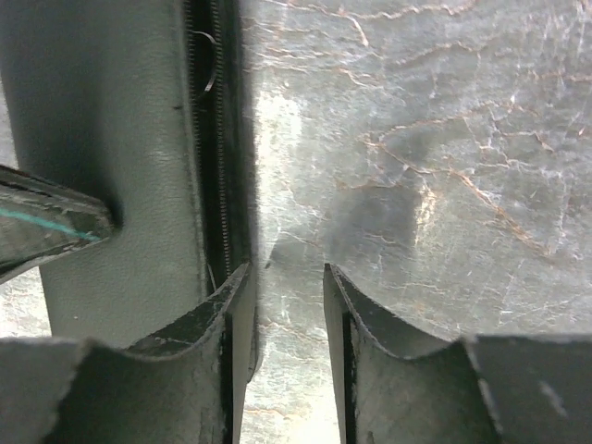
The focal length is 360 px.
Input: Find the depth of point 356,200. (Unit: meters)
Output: About 0.151 m from the camera.
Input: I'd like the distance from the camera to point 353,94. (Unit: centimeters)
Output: I'd say 14.1 cm.
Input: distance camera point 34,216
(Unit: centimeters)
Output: Looks like 11.8 cm.
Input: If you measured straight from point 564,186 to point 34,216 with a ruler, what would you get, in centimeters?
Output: Best guess: 18.7 cm.
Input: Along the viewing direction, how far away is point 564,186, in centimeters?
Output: Close to 13.2 cm.
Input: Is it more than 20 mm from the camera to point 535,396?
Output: yep
